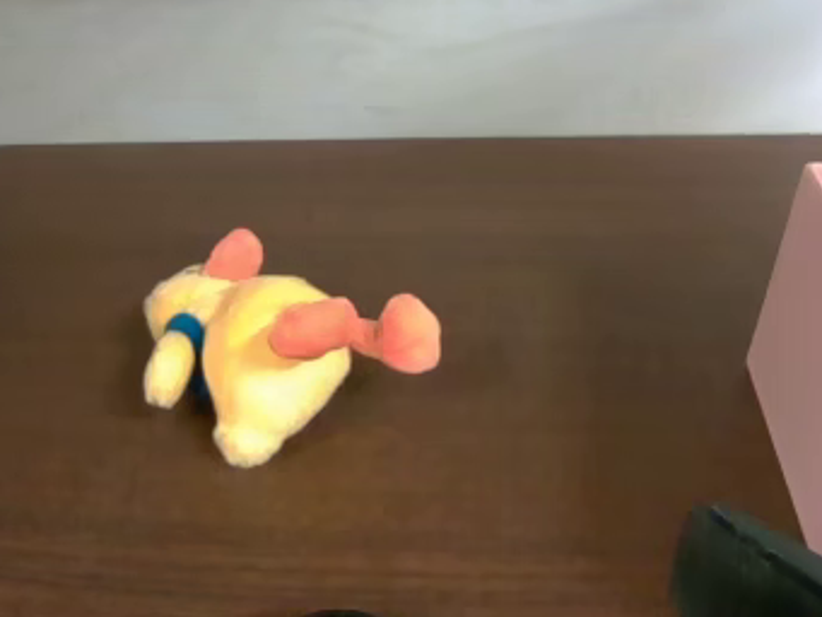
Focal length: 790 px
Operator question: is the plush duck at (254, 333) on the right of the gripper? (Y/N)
N

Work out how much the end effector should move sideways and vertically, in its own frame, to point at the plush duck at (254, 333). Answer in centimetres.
left: 2.2, down: 9.1

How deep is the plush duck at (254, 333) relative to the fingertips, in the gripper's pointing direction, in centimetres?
20.4

